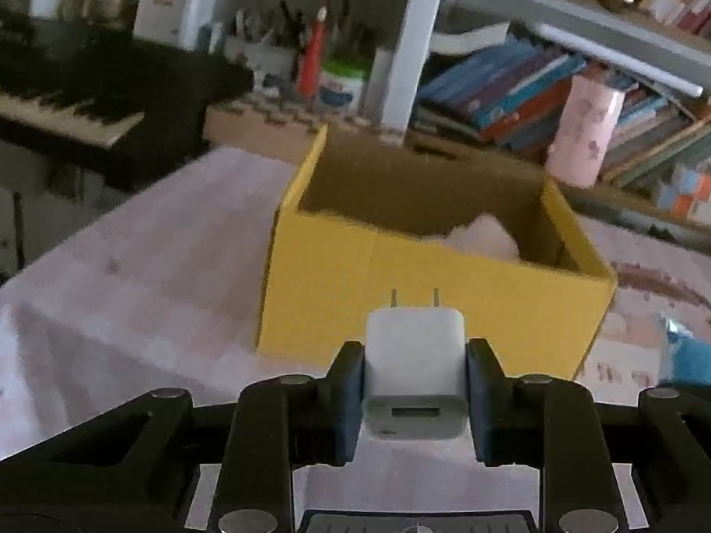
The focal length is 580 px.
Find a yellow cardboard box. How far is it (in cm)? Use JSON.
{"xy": [341, 243], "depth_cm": 37.2}
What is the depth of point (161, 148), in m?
0.67
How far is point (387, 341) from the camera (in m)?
0.13
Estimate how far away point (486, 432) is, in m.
0.10
